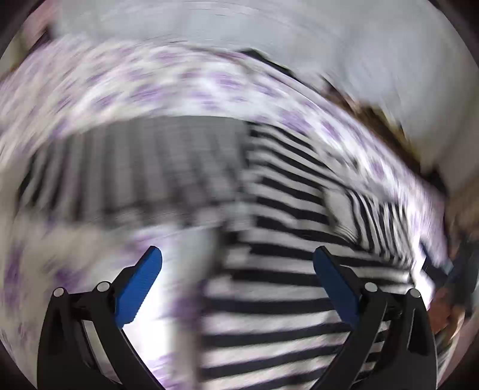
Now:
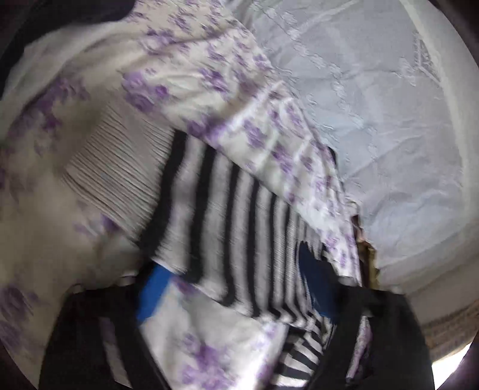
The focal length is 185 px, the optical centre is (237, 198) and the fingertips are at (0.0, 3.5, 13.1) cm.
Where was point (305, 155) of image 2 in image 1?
[185, 71]
